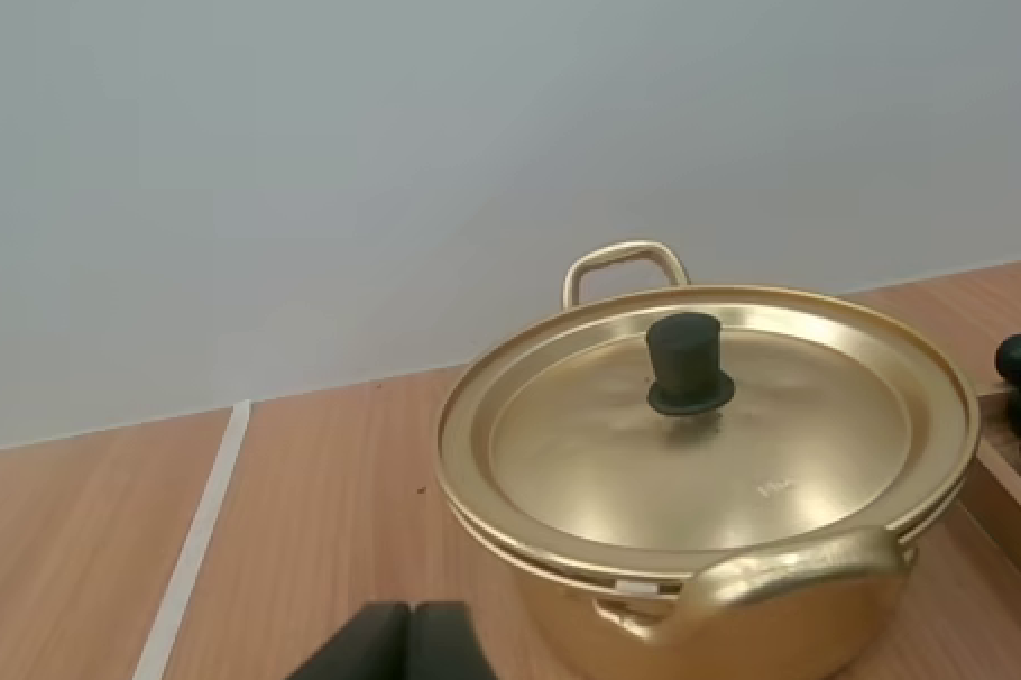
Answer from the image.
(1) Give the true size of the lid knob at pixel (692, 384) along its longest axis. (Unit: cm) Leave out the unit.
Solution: 3.2
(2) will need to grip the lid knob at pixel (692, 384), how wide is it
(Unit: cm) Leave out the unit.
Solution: 2.1
